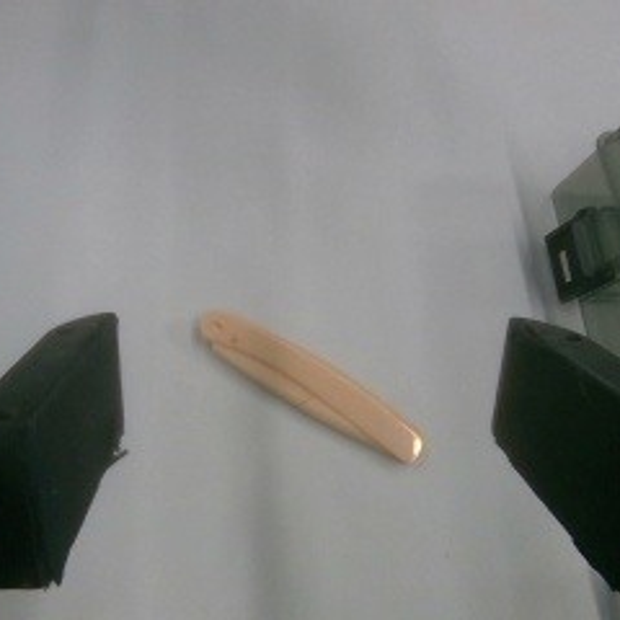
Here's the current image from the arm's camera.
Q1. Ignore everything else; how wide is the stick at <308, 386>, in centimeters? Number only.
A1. 1.6

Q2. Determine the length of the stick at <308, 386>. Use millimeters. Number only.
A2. 81

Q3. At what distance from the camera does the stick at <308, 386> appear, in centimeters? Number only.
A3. 17.5

